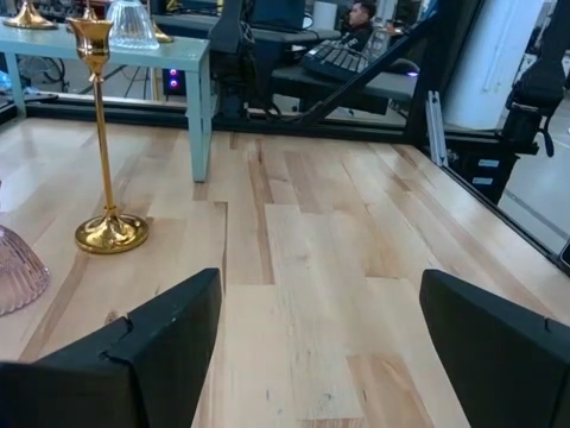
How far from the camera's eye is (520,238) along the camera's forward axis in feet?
1.50

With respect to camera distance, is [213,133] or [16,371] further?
[213,133]

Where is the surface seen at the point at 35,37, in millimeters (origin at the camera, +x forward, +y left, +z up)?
(463, 301, 212)

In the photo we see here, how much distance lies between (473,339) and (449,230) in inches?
15.49

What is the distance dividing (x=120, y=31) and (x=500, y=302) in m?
0.51

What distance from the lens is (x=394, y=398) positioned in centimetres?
24.9

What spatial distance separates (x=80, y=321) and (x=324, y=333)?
0.569 ft

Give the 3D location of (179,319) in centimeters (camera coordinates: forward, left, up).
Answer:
(7.5, 2.0, -2.1)

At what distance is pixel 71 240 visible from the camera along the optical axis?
33.6cm

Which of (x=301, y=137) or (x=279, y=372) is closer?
(x=279, y=372)

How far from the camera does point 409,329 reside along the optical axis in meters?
0.30

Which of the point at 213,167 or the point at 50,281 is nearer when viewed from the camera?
the point at 50,281

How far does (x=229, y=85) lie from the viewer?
0.68 meters

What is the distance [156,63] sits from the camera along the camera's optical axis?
1.411ft

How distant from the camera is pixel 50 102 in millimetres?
680

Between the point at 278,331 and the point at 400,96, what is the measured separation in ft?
2.26

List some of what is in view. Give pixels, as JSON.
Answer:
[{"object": "tall gold candle stick holder", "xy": [105, 142]}]

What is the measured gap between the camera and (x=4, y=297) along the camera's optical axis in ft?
0.89
